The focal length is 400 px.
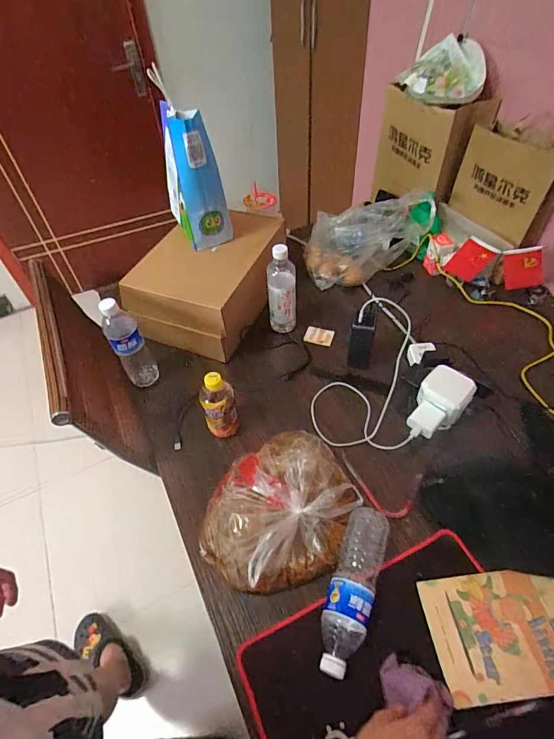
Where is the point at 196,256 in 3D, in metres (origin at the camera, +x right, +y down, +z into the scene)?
(-0.189, -0.265, 0.934)

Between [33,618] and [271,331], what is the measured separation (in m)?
1.231

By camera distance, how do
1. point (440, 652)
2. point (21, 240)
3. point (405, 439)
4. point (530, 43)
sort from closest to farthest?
point (440, 652) → point (405, 439) → point (530, 43) → point (21, 240)

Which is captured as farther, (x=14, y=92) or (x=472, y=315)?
(x=14, y=92)

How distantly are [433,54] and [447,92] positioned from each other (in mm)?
160

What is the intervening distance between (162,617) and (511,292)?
140.5cm

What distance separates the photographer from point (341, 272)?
107.3 centimetres

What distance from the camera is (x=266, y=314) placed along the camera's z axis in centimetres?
101.3

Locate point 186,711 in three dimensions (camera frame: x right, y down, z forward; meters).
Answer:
(-0.257, 0.976, 1.132)

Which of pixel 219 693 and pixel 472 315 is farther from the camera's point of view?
pixel 219 693

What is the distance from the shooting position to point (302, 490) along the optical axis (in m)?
0.662

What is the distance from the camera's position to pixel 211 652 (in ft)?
4.020

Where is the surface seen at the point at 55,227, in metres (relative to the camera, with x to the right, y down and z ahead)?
(-1.094, -0.701, 1.955)

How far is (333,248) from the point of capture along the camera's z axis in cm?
107.1

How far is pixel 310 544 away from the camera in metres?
0.631

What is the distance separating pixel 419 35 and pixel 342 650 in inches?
68.67

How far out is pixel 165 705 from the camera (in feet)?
3.774

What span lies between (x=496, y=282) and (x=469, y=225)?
0.168 metres

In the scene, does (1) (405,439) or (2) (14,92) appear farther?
(2) (14,92)

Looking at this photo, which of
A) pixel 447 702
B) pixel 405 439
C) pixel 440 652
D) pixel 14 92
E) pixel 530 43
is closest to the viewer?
pixel 447 702

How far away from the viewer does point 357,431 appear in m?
0.786

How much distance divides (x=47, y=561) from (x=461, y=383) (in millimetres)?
1513

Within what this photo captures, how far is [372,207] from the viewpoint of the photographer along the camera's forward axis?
3.564 feet
